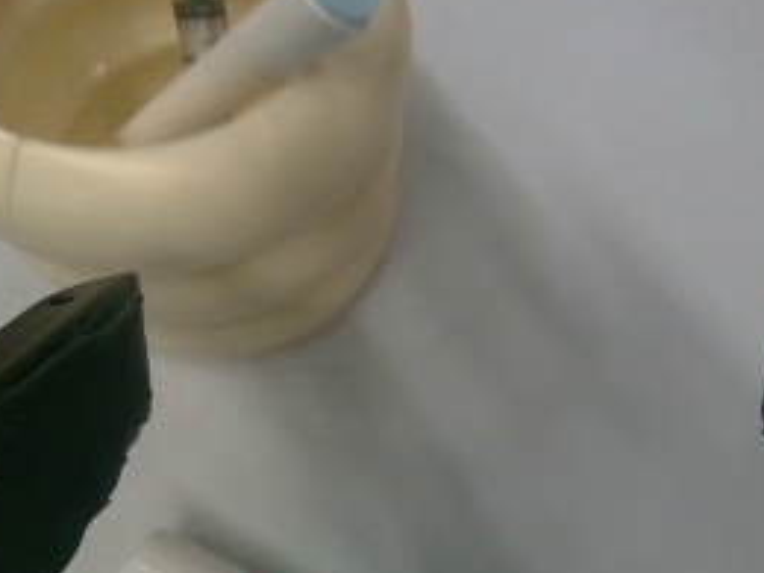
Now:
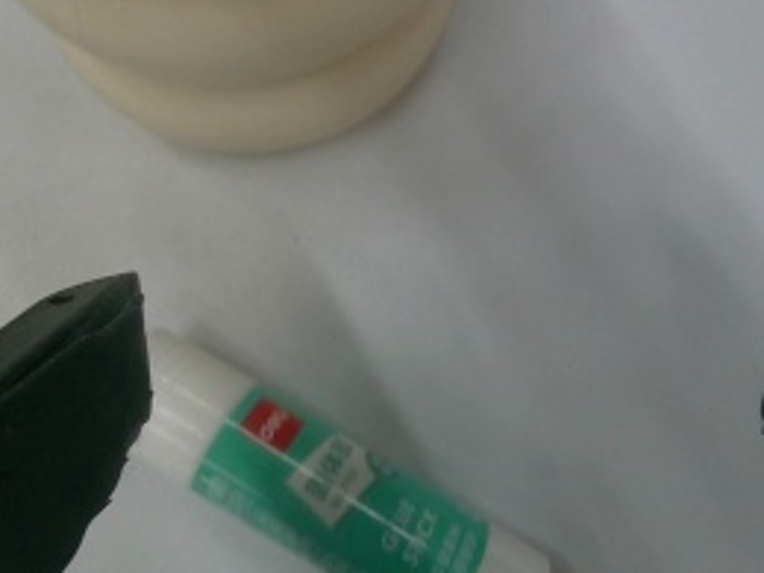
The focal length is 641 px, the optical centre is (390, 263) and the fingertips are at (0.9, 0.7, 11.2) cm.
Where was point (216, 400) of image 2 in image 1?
out of view
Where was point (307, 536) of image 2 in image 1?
out of view
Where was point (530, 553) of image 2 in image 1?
out of view
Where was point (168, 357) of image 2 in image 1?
[162, 549]
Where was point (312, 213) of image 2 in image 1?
[290, 400]
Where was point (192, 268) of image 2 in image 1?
[183, 461]
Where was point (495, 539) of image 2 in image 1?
out of view
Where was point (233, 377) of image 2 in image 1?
[226, 569]
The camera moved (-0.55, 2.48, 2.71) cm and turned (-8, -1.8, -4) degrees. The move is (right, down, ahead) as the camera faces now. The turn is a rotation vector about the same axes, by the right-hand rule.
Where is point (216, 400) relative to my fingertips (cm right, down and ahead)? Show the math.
Match in image 1: out of view, so can't triangulate
Depth ≈ 13.1 cm
Right of the camera = (x − centre x) × depth ÷ focal length = (216 − 390) × 13.1 ÷ 641 = -3.6 cm
Down from the camera = (y − centre y) × depth ÷ focal length = (400 − 263) × 13.1 ÷ 641 = 2.8 cm
From the fingertips = (right, down, depth) − fingertips = (-3.6, 2.8, 13.1) − (0.9, 0.7, 11.2) = (-4.5, 2.1, 1.9) cm
Between the fingers? no
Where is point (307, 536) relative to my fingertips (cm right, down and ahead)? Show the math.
Match in image 1: out of view, so can't triangulate
Depth ≈ 12.4 cm
Right of the camera = (x − centre x) × depth ÷ focal length = (307 − 390) × 12.4 ÷ 641 = -1.6 cm
Down from the camera = (y − centre y) × depth ÷ focal length = (536 − 263) × 12.4 ÷ 641 = 5.3 cm
From the fingertips = (right, down, depth) − fingertips = (-1.6, 5.3, 12.4) − (0.9, 0.7, 11.2) = (-2.5, 4.6, 1.2) cm
Between the fingers? no
